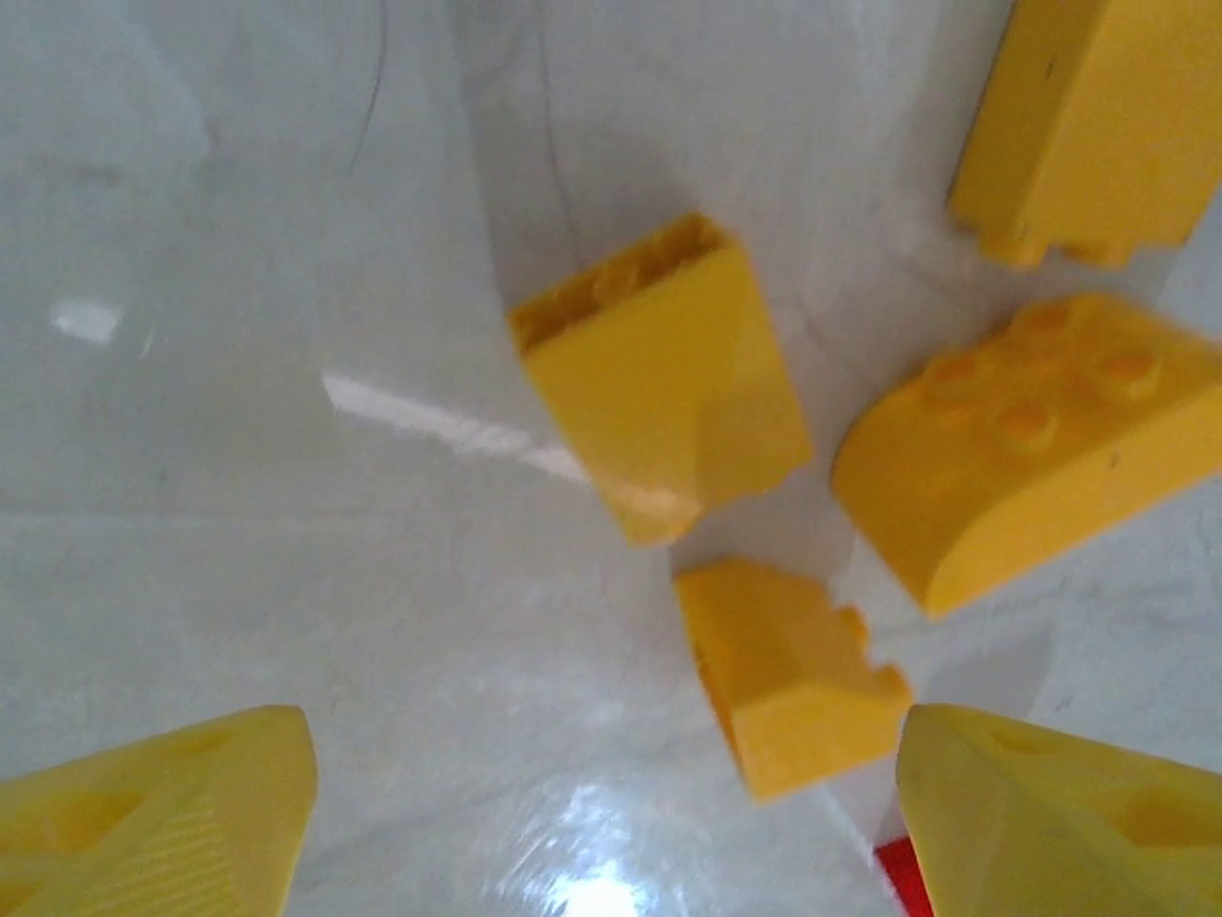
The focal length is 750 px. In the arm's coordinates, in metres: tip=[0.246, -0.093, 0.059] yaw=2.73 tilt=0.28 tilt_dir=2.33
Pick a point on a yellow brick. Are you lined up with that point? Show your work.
Yellow brick: pixel (1028, 440)
Going straight down, the gripper lands at: (536, 532)
Error right in the image ≈ 0.066 m
Error up in the image ≈ 0.024 m
Image right, in the arm's axes = (cos(yaw), sin(yaw)) = (cos(2.73), sin(2.73)) = (-0.916, 0.400)
Image up, in the arm's axes = (-sin(yaw), cos(yaw)) = (-0.400, -0.916)
Move = error right × image right + error up × image up = 0.066 × (-0.916, 0.400) + 0.024 × (-0.400, -0.916) = (-0.070, 0.004) m
Target = tip + move = (0.246, -0.093) + (-0.070, 0.004) = (0.176, -0.089) m
Length of the move = √((-0.070)² + 0.004²) = 0.070 m
Lined up (within 0.02 m)? 0.070 ≥ 0.02, so no
